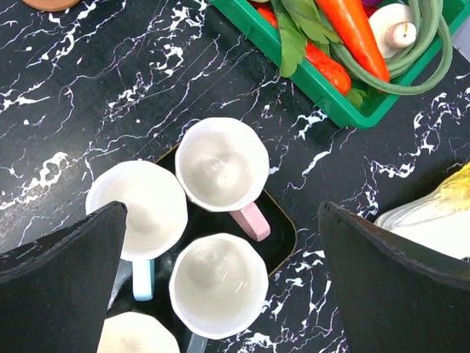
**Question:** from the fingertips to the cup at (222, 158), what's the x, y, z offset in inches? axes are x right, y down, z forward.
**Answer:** (-0.1, -1.2, 7.1)

